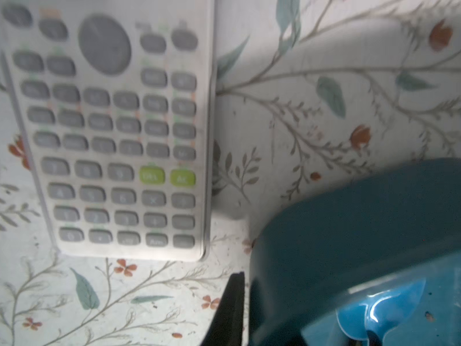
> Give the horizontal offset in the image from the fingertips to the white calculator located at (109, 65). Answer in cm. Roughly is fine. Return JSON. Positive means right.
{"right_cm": -5}
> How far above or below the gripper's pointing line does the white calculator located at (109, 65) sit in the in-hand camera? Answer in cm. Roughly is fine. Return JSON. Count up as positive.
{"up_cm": 9}
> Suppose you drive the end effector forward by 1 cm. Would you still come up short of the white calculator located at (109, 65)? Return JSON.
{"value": true}
